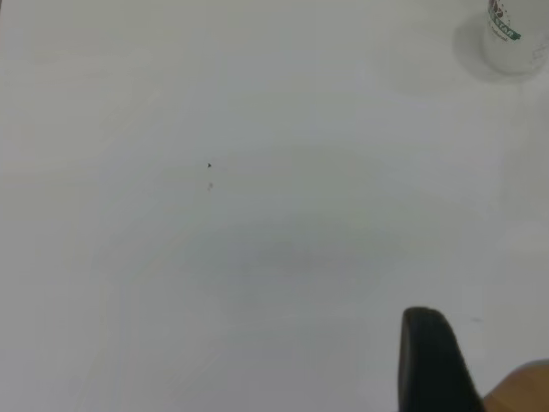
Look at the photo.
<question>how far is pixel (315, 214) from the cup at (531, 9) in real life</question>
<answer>approx. 23.7 cm</answer>
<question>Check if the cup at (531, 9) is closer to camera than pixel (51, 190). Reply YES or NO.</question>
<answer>YES</answer>
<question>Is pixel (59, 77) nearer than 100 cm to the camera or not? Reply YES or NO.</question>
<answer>YES</answer>
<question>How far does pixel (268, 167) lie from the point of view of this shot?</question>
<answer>approx. 55.1 cm</answer>
